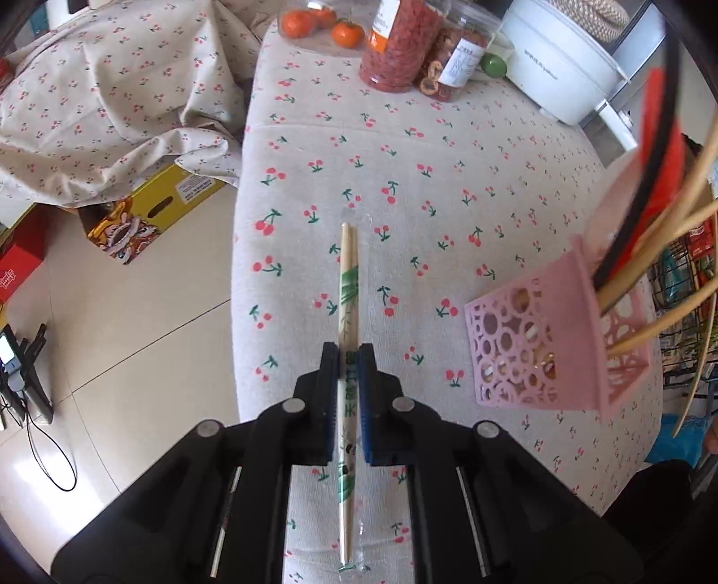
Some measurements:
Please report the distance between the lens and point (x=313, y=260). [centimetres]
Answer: around 16.2cm
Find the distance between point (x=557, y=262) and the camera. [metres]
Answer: around 0.093m
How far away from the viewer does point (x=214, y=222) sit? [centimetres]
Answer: around 47.7cm
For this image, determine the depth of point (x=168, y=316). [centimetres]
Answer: around 41.7cm
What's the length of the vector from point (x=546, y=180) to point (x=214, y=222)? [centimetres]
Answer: around 53.8cm
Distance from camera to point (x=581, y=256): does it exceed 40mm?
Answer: yes
